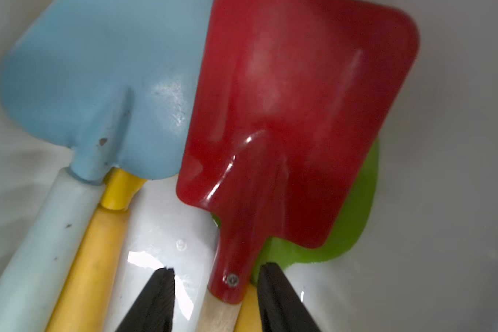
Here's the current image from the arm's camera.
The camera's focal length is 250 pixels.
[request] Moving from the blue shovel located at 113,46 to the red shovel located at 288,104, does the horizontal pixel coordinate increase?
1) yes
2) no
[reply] 1) yes
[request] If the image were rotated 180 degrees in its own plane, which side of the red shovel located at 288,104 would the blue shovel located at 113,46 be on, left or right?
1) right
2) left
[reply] 1) right
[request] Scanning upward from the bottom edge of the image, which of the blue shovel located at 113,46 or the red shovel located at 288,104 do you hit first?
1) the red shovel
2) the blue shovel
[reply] 1) the red shovel
